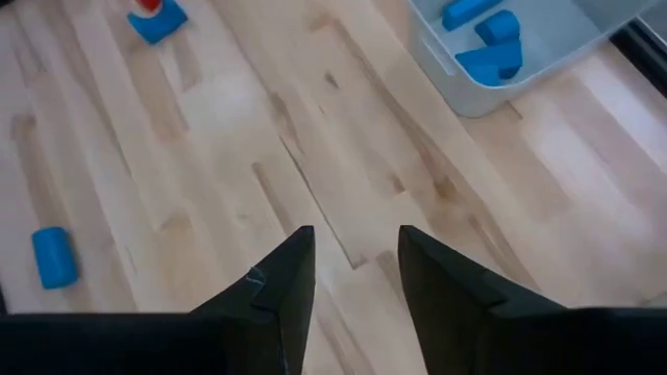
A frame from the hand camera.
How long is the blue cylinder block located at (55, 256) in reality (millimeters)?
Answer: 68 millimeters
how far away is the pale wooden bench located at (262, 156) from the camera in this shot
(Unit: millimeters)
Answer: 380 millimeters
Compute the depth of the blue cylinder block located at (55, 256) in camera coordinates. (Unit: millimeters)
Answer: 357 millimeters
